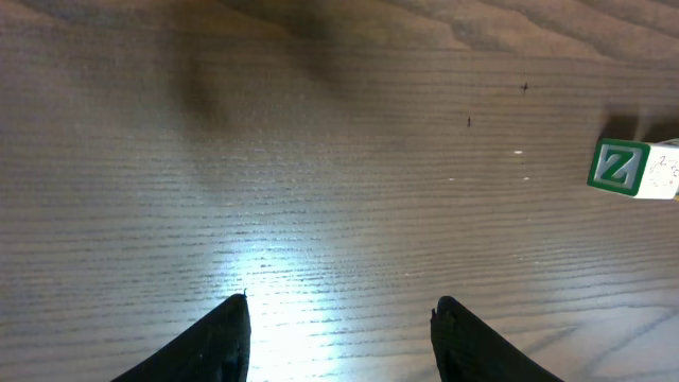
Tell me how to nudge the arm so it's aiming right at the green-faced cube at (634, 166). In mm, please.
right 163 and up 2
Advance the TCP 80 mm along its approach direction: would it remain short of the green-faced cube at (634, 166)?
Yep
